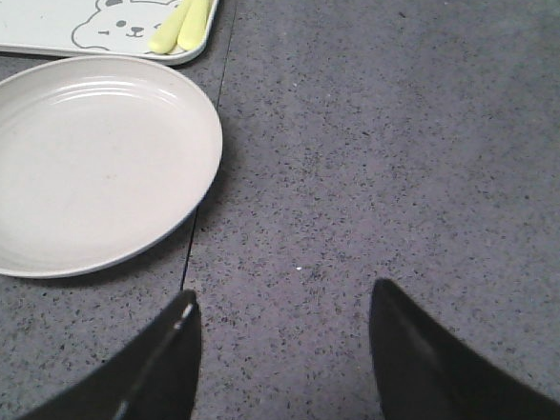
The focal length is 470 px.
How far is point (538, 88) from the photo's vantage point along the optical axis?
15.68 inches

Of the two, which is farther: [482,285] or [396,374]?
[482,285]

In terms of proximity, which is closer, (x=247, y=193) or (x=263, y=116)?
(x=247, y=193)

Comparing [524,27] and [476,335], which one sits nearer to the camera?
[476,335]

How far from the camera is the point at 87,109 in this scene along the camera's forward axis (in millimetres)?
375

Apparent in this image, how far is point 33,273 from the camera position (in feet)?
0.87

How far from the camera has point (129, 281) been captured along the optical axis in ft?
0.96

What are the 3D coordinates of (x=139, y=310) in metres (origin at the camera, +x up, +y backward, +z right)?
(-0.059, -0.280, -0.083)

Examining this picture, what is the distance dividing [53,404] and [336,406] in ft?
0.66

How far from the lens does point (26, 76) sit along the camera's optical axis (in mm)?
373

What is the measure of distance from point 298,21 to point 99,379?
43.8 centimetres

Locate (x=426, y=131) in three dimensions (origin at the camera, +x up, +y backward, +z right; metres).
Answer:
(0.062, -0.366, 0.116)

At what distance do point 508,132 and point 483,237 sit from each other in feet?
0.35

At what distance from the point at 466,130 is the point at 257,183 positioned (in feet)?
0.57

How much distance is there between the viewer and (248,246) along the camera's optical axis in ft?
1.00

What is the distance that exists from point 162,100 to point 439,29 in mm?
274

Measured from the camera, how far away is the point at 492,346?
267mm

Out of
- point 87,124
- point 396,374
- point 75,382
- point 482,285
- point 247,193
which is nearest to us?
point 396,374

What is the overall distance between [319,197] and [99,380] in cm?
26.0

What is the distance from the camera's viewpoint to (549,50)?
42.9 centimetres

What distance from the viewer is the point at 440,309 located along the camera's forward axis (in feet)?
0.92

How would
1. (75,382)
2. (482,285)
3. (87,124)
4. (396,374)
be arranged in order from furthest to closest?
(87,124) > (482,285) > (75,382) > (396,374)

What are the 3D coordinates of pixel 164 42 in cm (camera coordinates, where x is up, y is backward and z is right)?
(15.1, -41.9, -10.4)
